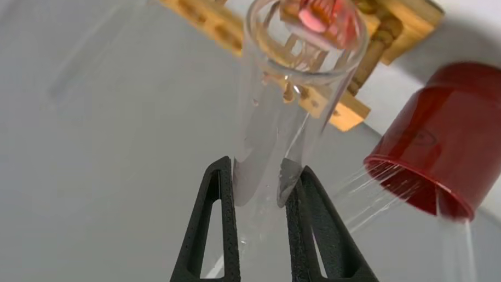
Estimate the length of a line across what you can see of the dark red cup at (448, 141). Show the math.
Actual size ≈ 11.4 cm
Endpoints: (409, 204), (495, 68)
Apparent size = √((495 - 409)² + (204 - 68)²) = 161 px
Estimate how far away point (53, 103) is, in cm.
43.8
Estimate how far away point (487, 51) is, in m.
0.226
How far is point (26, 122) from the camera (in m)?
0.438
